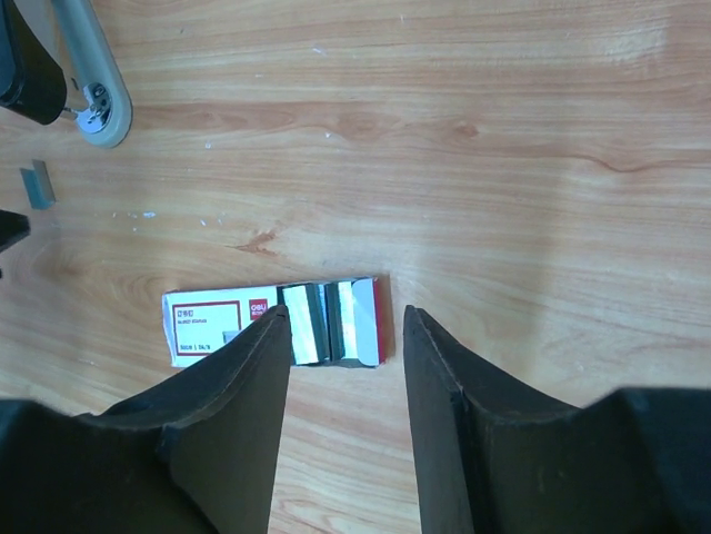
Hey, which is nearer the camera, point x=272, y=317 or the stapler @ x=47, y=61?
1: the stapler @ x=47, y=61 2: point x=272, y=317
2: point x=272, y=317
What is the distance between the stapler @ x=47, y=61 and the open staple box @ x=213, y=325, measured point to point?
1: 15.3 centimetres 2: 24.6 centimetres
1: 15.3 centimetres
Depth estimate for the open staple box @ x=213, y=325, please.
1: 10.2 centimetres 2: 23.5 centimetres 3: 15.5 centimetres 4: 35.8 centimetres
2: 23.5 centimetres
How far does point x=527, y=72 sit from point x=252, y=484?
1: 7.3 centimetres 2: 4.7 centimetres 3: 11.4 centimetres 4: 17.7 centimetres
4: 17.7 centimetres
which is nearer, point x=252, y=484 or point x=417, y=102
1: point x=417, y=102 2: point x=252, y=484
2: point x=252, y=484
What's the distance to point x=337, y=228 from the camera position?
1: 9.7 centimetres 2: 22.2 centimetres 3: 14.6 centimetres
2: 22.2 centimetres
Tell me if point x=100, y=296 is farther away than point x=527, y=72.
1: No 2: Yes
2: Yes
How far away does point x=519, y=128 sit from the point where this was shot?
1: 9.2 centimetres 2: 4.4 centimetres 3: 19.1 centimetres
3: 19.1 centimetres
